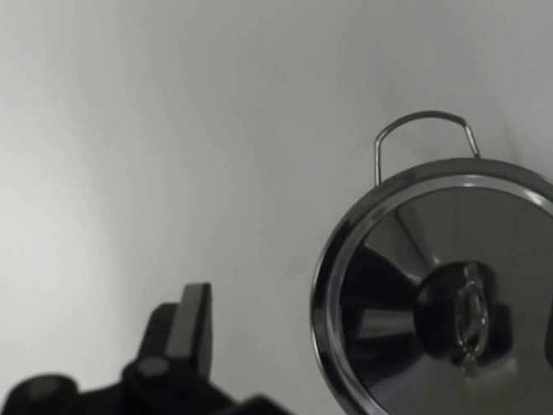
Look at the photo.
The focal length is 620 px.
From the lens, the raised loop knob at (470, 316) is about 0.22 m away.
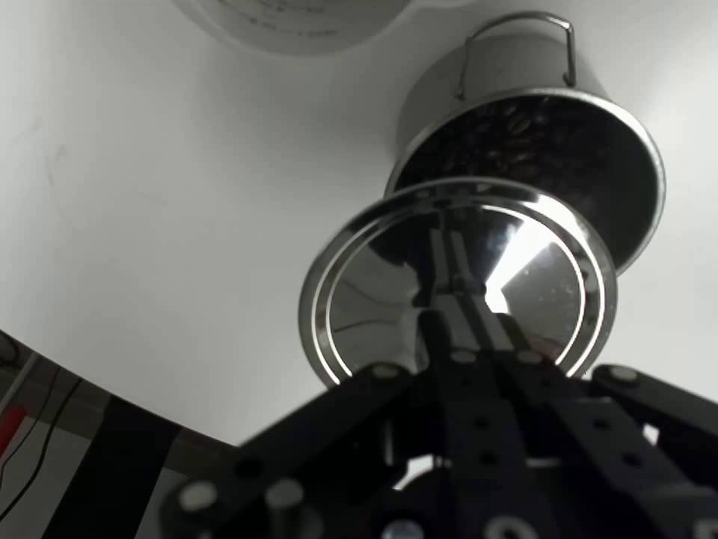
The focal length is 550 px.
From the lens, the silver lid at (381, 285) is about 0.19 m away.
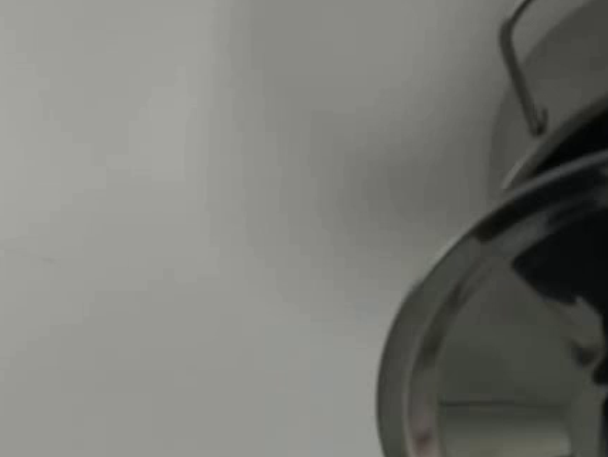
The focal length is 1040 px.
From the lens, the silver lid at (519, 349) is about 0.18 m away.
